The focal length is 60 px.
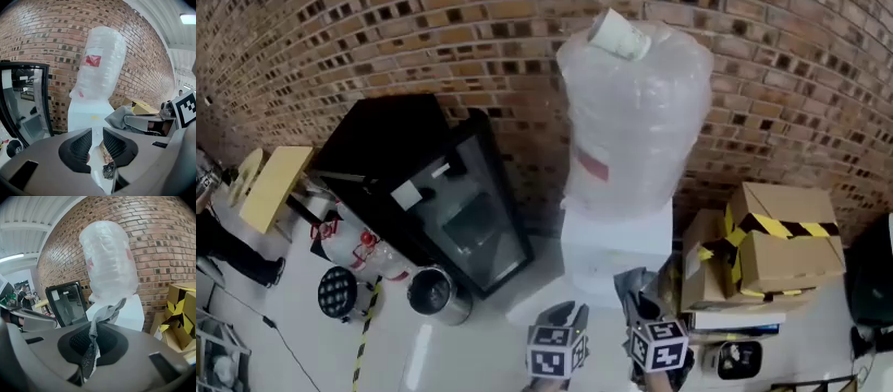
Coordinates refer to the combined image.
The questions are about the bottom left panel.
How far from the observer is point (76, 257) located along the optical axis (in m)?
0.65

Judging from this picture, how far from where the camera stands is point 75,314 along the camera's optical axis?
68.7 cm

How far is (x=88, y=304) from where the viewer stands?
81.9cm

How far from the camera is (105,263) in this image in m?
0.22

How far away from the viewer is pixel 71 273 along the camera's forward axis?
79.7 centimetres

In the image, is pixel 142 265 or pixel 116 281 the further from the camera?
pixel 142 265

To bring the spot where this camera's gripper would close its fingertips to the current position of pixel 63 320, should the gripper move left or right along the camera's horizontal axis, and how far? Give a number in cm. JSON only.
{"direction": "left", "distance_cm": 40.9}

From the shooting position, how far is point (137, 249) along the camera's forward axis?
35.9cm

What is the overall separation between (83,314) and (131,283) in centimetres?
67.7

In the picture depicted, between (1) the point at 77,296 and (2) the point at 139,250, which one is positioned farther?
(1) the point at 77,296

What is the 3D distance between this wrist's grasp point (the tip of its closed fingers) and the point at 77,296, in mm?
580

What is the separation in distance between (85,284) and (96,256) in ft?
1.83

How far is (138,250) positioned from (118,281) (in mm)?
409

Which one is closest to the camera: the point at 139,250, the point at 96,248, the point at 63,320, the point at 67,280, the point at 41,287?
the point at 96,248

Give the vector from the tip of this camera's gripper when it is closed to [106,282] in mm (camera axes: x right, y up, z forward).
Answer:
(52, 103, 148)

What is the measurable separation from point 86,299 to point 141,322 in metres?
0.70

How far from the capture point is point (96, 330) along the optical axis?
0.313 ft

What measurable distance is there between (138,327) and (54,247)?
5.337 feet

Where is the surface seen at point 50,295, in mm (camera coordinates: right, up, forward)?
(-502, -12, 507)

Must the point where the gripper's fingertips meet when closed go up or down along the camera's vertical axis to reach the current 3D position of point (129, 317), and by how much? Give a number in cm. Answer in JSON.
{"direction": "down", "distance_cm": 4.2}

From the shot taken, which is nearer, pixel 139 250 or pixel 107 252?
pixel 107 252

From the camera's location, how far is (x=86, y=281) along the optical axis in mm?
714

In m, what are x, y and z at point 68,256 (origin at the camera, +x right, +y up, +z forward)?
(-0.440, 0.569, 0.711)

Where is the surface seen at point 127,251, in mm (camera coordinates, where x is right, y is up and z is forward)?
(135, 190, 209)

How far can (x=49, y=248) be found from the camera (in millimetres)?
908

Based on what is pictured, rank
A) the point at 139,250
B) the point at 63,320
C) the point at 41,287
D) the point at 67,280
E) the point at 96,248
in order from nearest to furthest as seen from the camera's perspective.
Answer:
the point at 96,248 < the point at 139,250 < the point at 63,320 < the point at 67,280 < the point at 41,287

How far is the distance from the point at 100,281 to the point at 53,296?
56.2 centimetres
